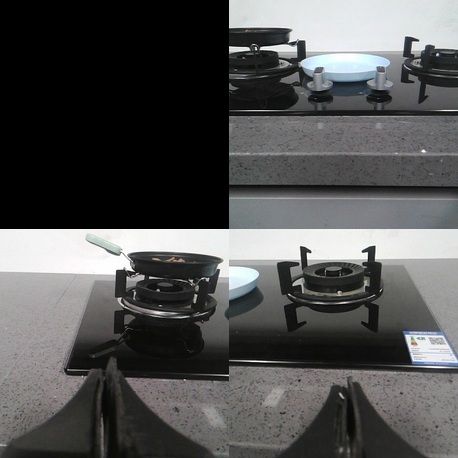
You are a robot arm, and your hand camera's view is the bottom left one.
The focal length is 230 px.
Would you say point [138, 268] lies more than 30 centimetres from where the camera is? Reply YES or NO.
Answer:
YES
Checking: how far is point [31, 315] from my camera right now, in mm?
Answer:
approx. 393 millimetres
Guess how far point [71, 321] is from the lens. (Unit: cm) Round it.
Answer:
approx. 38 centimetres
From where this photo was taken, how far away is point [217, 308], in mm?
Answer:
approx. 440 millimetres
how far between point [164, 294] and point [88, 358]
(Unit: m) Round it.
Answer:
approx. 0.20 metres
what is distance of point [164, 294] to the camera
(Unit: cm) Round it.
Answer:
approx. 40 centimetres
